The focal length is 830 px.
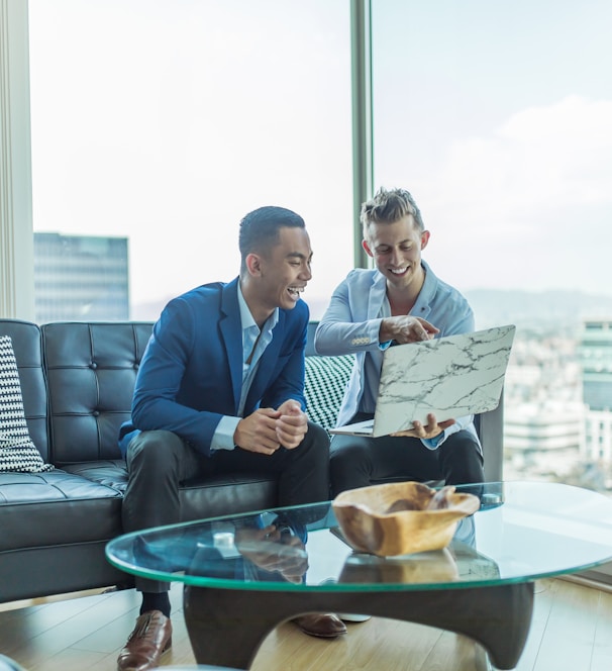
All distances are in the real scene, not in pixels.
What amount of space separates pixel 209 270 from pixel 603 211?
1.60 meters

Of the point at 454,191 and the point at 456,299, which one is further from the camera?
the point at 454,191

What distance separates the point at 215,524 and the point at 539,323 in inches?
64.5

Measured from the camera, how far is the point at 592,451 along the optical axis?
8.95 feet

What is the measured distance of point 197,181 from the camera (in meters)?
3.45

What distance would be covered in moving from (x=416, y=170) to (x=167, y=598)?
2060mm

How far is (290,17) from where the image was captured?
3.66 m

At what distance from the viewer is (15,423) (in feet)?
7.86

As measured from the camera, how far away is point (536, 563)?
1.38 metres

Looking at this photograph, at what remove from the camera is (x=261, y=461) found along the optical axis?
2.27 metres

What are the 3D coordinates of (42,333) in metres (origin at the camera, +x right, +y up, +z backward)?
(-0.85, 0.00, -2.66)

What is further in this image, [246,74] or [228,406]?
[246,74]

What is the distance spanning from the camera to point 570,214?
2732 millimetres

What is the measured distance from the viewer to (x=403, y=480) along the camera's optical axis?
2350 mm

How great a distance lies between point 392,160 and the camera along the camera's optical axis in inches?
140

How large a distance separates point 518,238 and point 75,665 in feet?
6.45

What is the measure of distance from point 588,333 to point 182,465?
142cm

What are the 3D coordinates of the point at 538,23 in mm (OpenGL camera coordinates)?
(808, 1081, -2867)

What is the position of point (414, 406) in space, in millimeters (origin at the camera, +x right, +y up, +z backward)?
(253, -166, -1922)

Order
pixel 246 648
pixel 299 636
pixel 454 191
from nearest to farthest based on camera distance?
pixel 246 648
pixel 299 636
pixel 454 191

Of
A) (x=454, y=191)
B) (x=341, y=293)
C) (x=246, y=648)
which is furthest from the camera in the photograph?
(x=454, y=191)

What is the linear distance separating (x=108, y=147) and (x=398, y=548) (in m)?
2.37

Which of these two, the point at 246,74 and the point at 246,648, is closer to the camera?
the point at 246,648
